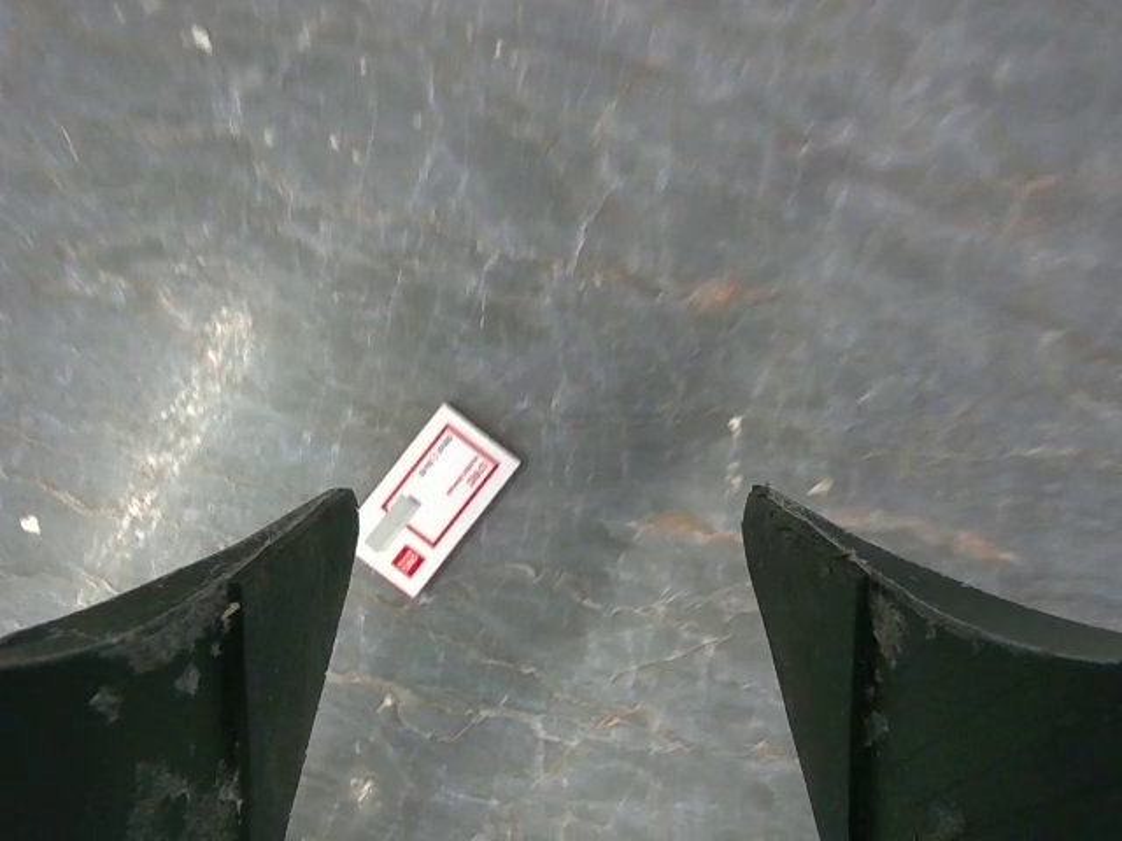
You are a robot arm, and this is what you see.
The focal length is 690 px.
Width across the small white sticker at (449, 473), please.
0.040m
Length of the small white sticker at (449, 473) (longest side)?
0.069m
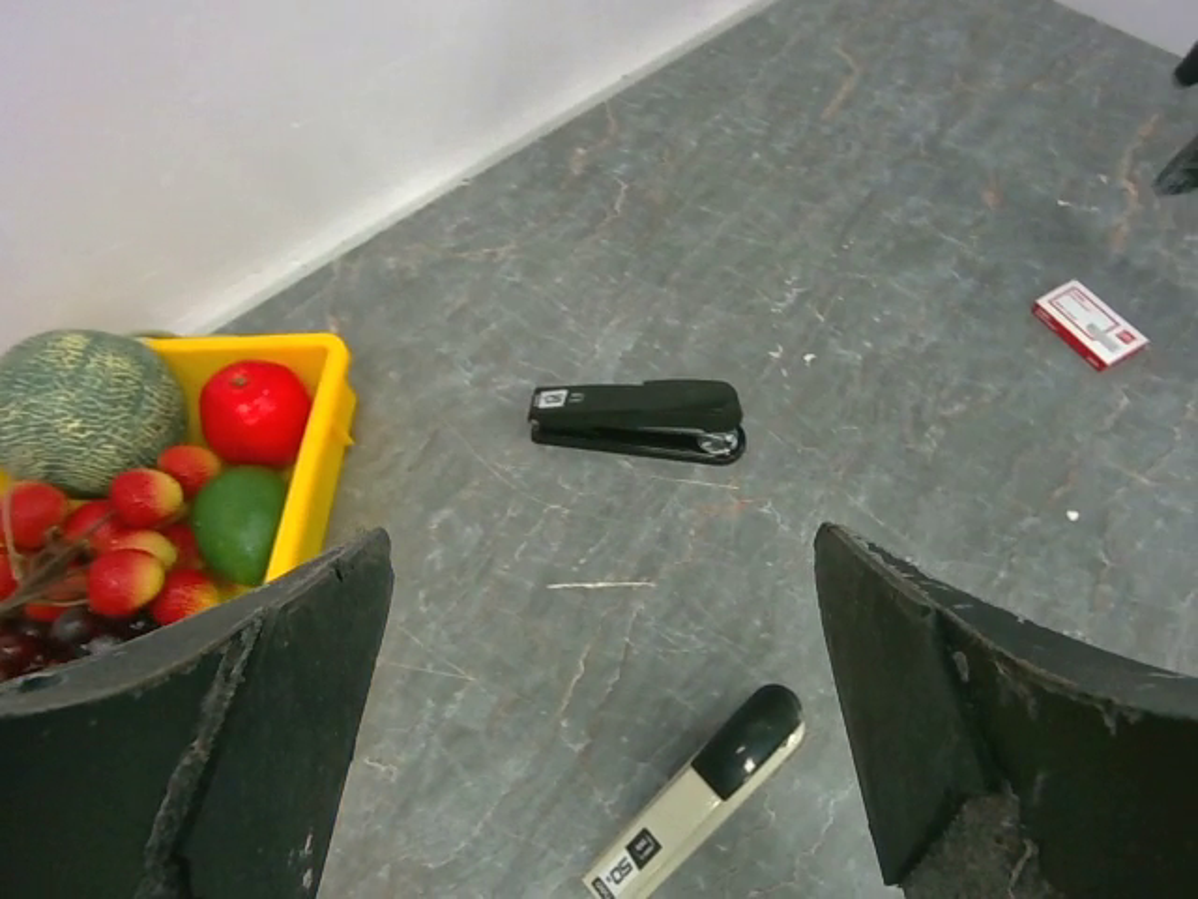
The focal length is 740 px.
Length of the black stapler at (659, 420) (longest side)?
0.145m
